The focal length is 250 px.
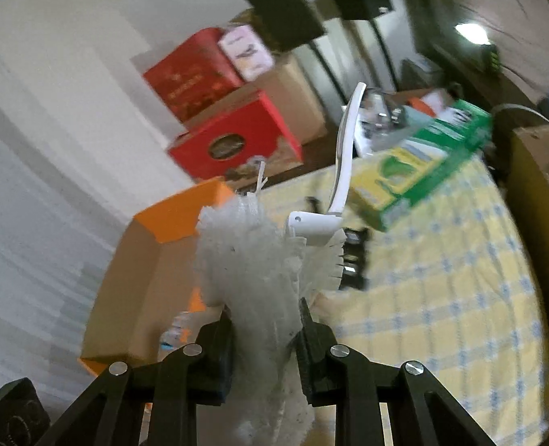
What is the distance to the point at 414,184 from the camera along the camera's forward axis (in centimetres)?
23.1

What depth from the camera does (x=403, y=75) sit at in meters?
0.82

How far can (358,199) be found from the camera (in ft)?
0.90

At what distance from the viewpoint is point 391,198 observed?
0.23 m

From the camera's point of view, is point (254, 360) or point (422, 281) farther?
point (422, 281)

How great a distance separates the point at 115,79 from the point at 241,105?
0.40 m

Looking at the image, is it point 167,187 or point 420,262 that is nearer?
point 420,262

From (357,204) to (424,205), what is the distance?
88mm

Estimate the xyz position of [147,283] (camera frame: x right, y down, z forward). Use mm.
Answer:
(-246, 117, 430)

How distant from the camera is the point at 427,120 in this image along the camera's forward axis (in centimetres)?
51.7

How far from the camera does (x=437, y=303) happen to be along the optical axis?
0.19 metres

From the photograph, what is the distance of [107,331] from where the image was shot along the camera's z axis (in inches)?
12.88

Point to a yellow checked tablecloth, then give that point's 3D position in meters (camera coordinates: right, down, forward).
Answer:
(453, 293), at (0.172, 0.063, 0.185)

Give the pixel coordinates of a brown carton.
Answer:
[546,196]

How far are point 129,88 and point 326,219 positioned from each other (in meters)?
0.73

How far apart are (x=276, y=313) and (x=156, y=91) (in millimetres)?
738

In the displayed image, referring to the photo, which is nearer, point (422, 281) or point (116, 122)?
point (422, 281)

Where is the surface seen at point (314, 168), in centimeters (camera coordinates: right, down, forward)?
(11.3, -15.4, 68.1)

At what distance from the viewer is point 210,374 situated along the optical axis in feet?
0.22
